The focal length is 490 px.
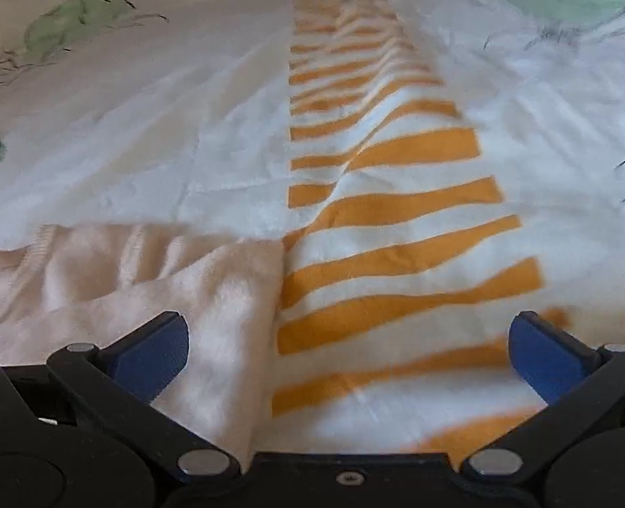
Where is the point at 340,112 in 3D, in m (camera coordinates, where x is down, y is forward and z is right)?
(-0.083, 0.282, 0.016)

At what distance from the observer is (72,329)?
0.577ft

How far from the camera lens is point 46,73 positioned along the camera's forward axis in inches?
20.65

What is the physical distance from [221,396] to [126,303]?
0.216 feet

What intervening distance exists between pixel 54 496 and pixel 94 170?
27.5 cm

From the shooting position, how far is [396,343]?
0.504 feet

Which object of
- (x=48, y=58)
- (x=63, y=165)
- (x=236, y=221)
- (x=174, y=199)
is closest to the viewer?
(x=236, y=221)

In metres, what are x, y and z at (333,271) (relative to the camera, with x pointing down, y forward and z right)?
(0.006, 0.183, 0.008)

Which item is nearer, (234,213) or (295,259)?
(295,259)

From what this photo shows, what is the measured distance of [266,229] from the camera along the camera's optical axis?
216mm

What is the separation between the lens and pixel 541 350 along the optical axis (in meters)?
0.10

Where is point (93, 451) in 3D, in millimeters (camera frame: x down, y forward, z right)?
(27, 59, -30)

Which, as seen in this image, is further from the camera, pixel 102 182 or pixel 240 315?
pixel 102 182

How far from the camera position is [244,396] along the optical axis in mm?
142

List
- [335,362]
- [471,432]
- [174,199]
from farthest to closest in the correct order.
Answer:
1. [174,199]
2. [335,362]
3. [471,432]

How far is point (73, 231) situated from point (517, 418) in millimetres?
219

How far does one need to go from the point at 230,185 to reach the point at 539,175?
0.490 ft

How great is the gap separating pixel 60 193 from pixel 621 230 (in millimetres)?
297

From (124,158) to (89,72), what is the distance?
0.817 ft

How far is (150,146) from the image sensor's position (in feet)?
0.98

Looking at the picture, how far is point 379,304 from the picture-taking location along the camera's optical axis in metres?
0.17

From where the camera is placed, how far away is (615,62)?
0.25m

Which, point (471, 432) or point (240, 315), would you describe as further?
point (240, 315)
